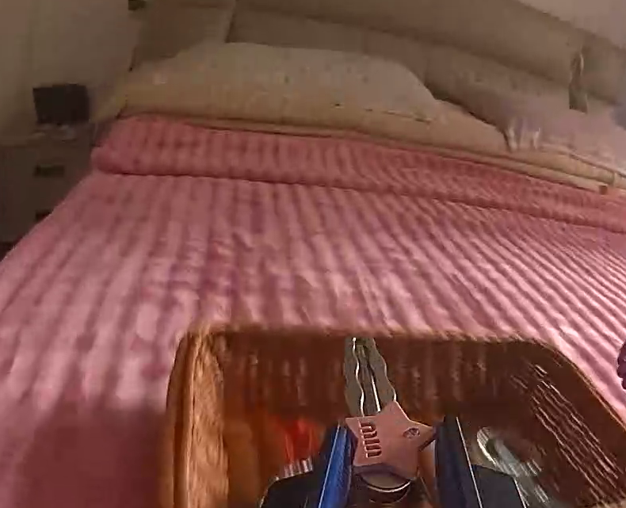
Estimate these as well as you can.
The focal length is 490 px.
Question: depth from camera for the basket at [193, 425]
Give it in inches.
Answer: 9.5 in

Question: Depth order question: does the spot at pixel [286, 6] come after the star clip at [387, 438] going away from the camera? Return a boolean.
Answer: true

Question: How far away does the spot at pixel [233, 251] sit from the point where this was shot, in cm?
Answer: 57.5 cm

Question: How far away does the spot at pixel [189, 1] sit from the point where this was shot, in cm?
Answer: 144.1 cm

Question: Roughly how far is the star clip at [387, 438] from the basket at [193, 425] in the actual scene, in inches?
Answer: 5.5 in

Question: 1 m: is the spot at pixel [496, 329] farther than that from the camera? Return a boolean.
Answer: false

